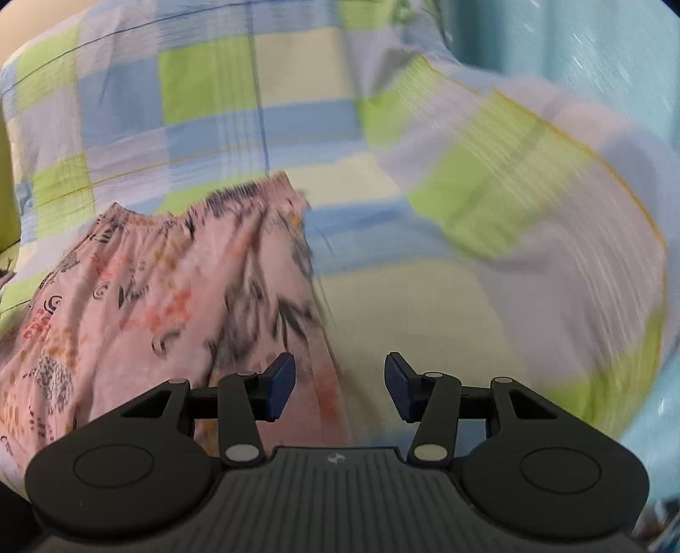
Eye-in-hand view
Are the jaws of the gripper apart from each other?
Yes, there is an open gap between the two jaws.
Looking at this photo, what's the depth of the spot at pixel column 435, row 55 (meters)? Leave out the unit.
0.397
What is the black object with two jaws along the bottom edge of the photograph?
It is the gripper associated with the camera.
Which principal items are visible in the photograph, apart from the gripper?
A pink patterned garment, a checked cloth and light blue fabric.
